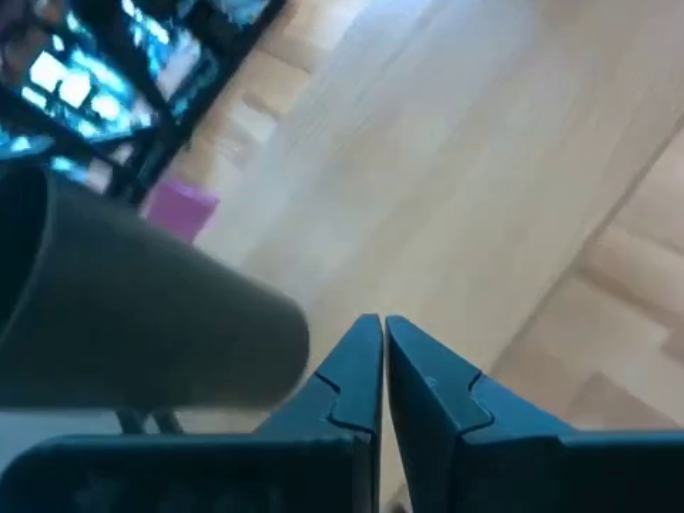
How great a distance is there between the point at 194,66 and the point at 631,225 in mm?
548

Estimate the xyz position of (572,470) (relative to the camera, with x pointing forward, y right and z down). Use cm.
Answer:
(3.8, 1.9, 1.8)

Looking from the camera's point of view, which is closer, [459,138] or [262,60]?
[459,138]

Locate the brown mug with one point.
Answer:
(96,307)

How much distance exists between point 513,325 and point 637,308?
16.5 centimetres

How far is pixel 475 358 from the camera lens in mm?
170

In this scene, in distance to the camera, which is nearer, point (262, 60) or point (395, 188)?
point (395, 188)

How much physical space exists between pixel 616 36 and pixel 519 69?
39 millimetres

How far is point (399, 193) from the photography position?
21.8cm

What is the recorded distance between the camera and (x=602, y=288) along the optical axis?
29.5 cm

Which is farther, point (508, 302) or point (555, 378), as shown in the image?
point (555, 378)

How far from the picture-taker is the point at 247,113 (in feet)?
1.849

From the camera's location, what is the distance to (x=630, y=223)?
29.9cm

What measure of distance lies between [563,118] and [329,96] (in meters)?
0.137

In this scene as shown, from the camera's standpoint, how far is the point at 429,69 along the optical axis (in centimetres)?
23.8

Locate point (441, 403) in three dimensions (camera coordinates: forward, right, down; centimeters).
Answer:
(6.7, 1.4, 2.1)

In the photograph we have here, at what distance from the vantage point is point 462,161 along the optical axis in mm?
205

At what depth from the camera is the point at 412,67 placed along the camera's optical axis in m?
0.245
